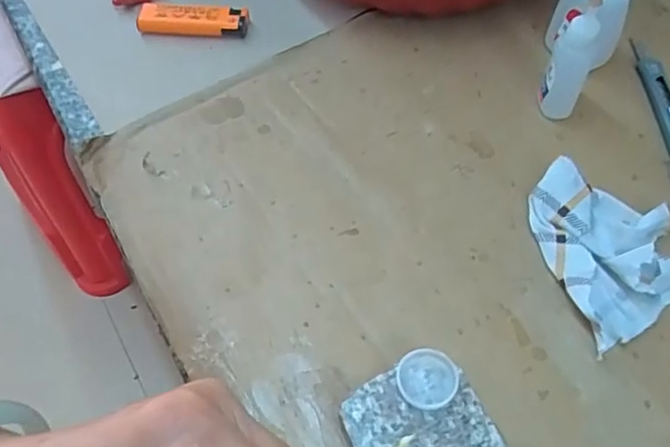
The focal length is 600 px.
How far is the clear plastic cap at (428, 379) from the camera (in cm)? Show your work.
Opposite edges: (396, 379), (460, 379)
True size ≈ 3.0 cm
Size in pixels = 460 - 396 = 64 px
Distance = focal length × true size / size in pixels = 600 × 3.0 / 64 = 28.1 cm
